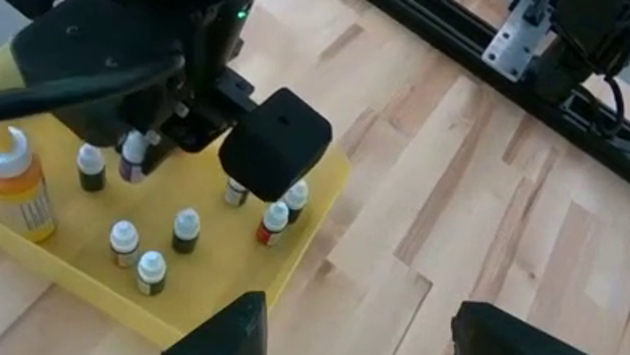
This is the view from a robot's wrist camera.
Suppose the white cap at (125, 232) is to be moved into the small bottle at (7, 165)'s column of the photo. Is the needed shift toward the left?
yes
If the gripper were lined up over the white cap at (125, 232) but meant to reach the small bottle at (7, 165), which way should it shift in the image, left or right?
left
